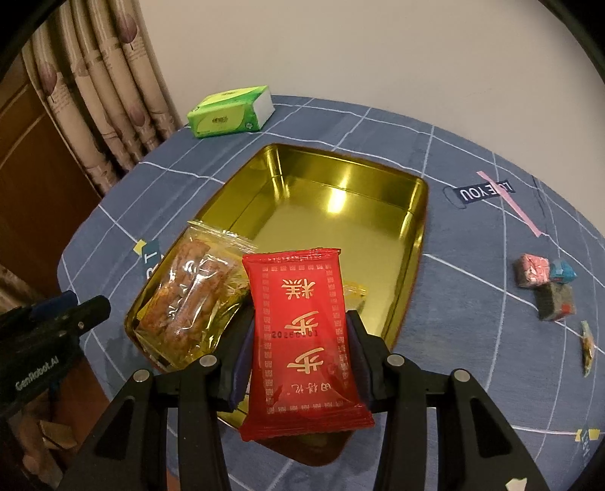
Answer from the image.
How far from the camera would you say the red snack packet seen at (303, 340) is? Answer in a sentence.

Seen from the camera, the red snack packet seen at (303, 340) lies at a depth of 10.2 cm.

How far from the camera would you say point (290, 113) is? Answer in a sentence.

Seen from the camera, point (290, 113) lies at a depth of 37.9 cm.

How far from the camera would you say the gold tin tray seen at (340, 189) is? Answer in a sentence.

Seen from the camera, the gold tin tray seen at (340, 189) lies at a depth of 25.0 cm.

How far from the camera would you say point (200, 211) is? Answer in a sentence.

Seen from the camera, point (200, 211) lies at a depth of 19.0 cm.

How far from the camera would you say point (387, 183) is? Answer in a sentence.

Seen from the camera, point (387, 183) lies at a depth of 21.3 cm.

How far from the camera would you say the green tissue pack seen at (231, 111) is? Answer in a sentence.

Seen from the camera, the green tissue pack seen at (231, 111) lies at a depth of 32.0 cm.

